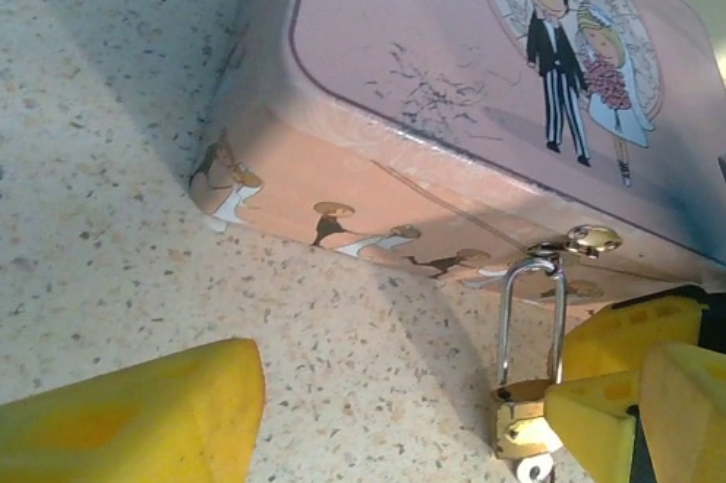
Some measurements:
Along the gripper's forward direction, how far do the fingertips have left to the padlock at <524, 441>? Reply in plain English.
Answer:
The forward offset of the padlock at <524, 441> from the gripper's fingertips along the gripper's pointing direction is 7.8cm.
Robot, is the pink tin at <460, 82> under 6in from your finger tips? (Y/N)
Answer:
Y
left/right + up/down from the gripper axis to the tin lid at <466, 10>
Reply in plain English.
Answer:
To line the gripper up with the tin lid at <466, 10> in its own frame, it should move 0.5cm right and 3.1cm up.
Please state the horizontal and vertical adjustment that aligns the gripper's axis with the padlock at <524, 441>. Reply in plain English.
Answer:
The in-plane displacement from the gripper axis to the padlock at <524, 441> amounts to 2.9cm right and 12.0cm down.
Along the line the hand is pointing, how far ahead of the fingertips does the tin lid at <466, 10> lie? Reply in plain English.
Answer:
The remaining forward travel before the fingers are even with the tin lid at <466, 10> is 12.8cm.
